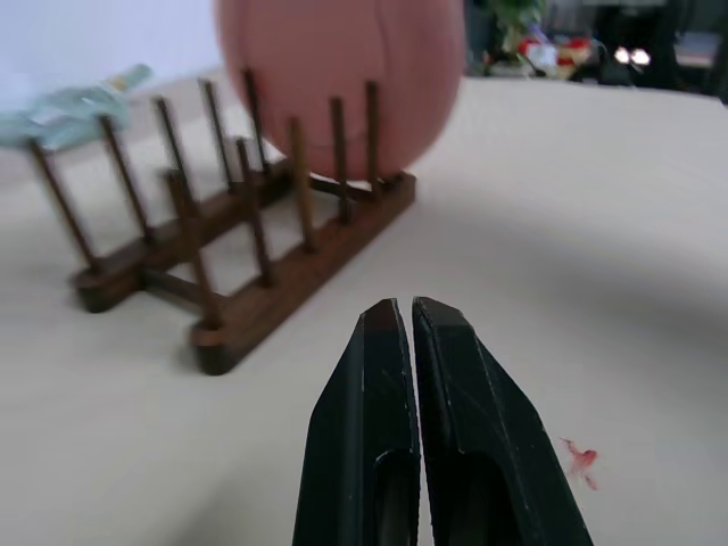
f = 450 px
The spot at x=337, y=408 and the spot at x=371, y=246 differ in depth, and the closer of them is the spot at x=337, y=408.
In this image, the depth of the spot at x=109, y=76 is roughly 64 cm.
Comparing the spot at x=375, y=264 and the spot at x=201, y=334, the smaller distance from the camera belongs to the spot at x=201, y=334.
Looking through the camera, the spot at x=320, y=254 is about 26 cm away.
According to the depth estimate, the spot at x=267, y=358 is 22 cm from the camera.
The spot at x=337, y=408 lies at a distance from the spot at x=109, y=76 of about 74 cm.
